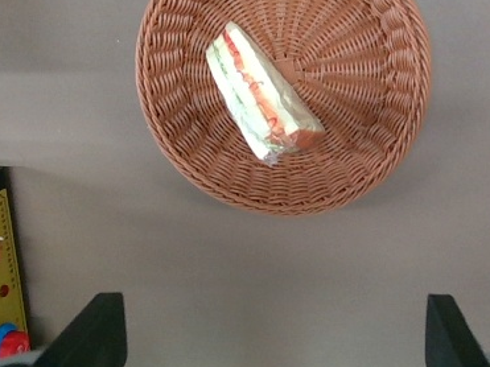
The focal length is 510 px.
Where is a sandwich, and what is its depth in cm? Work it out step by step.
Location: (263, 91)
Opposite edges: (230, 115), (280, 75)
Apparent span = sqrt((280 - 230)**2 + (115 - 75)**2) = 64 px
Real span ~ 6.1 cm
Depth = focal length * real span / apparent span = 510 * 6.1 / 64 = 48.6 cm
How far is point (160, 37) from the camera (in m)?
0.512
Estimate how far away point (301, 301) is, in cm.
63.1
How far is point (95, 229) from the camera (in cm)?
61.7
